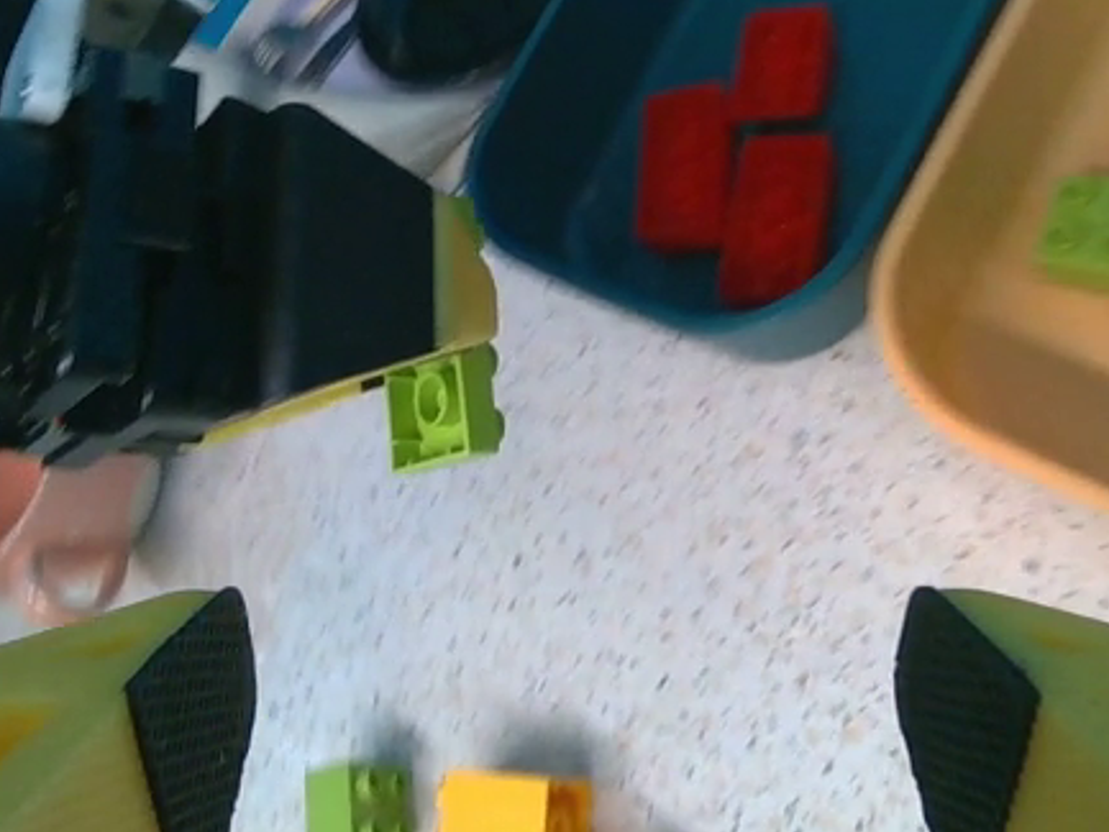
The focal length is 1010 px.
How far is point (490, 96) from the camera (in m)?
0.471
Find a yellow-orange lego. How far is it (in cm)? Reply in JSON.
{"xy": [500, 823], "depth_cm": 30.8}
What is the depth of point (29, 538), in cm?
40.9
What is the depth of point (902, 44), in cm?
39.0
